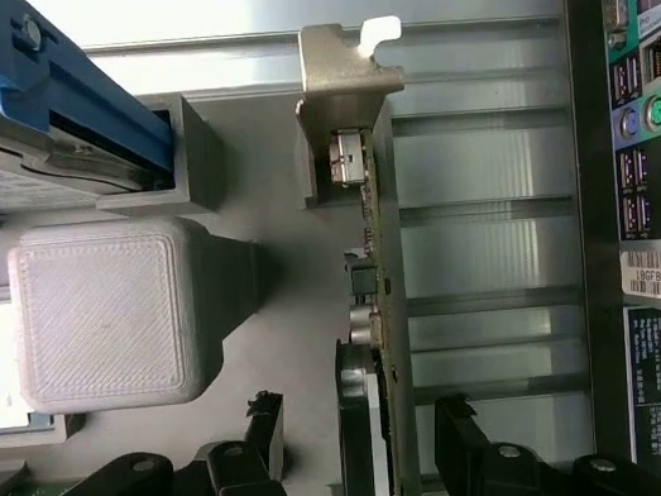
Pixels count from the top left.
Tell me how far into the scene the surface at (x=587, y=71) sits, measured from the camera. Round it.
0.20 m
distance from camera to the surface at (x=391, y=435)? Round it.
0.14 m
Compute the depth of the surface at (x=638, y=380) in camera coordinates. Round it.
0.20 m
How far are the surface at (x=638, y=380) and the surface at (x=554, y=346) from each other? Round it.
0.04 m
